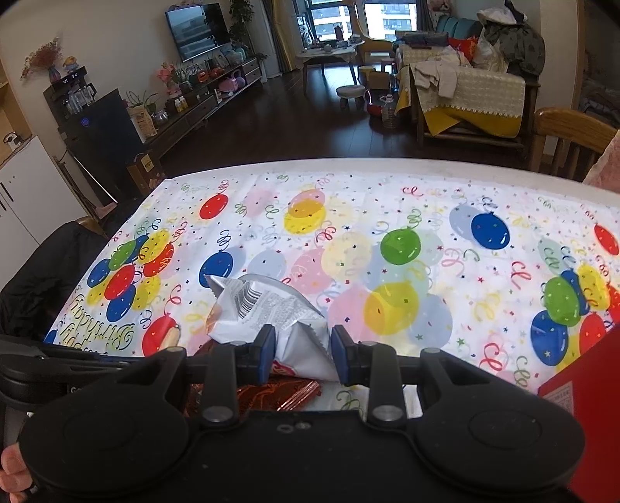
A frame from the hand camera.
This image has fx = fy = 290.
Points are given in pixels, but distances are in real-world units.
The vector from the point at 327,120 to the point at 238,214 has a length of 224 centimetres.
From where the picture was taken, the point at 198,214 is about 35 centimetres away.
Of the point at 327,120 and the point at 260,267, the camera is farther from the point at 327,120.
